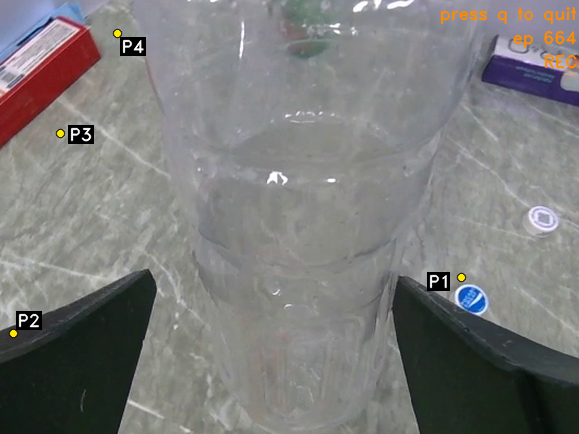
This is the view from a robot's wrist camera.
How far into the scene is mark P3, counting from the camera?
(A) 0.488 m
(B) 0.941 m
A
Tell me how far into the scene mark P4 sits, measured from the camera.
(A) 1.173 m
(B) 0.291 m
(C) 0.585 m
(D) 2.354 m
C
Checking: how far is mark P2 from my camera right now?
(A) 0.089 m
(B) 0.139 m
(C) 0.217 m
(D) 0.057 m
A
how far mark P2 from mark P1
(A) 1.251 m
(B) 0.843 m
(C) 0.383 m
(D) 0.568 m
C
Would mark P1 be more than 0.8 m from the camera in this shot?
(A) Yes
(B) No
B
